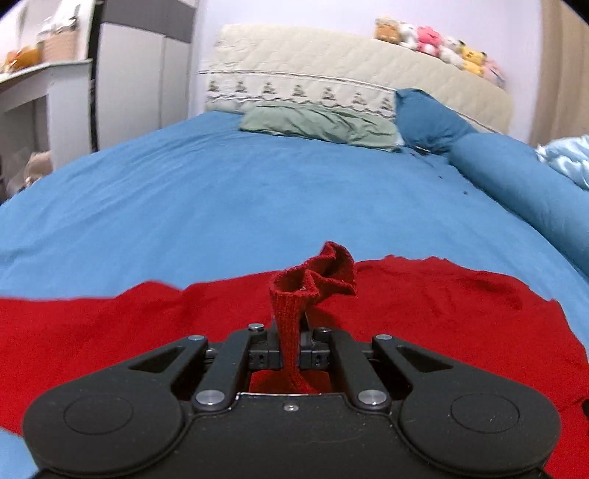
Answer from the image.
How far from the camera would you say the blue bedsheet at (239, 192) is (mm)? Format: JSON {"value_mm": 403}
For the red sweater at (423, 294) and the spot at (430, 128), whose distance to the camera is larger? Format: JSON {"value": "spot at (430, 128)"}
What's the length of the vector from the blue bedsheet at (239, 192) to the red sweater at (423, 294) (mm)? Format: JSON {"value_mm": 297}
